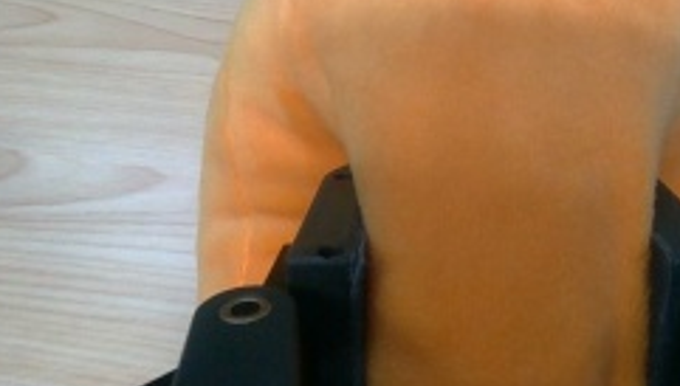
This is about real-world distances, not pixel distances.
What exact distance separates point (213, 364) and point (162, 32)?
0.201 m

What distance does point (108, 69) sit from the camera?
0.238 m

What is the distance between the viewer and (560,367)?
0.079m

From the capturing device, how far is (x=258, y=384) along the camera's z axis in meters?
0.062

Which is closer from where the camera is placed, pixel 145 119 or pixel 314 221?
pixel 314 221

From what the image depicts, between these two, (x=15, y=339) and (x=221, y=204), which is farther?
(x=15, y=339)

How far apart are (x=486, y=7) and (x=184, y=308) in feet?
0.468

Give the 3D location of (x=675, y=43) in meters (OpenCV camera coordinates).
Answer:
(0.046, -0.021, 0.079)

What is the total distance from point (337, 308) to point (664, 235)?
45 millimetres

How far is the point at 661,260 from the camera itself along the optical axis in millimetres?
75

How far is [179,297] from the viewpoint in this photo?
19.2cm

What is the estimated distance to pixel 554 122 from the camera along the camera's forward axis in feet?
0.250

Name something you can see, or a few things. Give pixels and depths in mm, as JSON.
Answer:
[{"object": "plush toy", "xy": [506, 128], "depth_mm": 77}]

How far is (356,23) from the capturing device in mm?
82

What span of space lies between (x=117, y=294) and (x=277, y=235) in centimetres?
10.7

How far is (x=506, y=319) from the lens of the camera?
79mm

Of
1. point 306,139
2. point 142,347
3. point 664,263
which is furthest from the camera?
point 142,347

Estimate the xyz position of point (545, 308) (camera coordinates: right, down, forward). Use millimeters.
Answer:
(27, 15, 78)
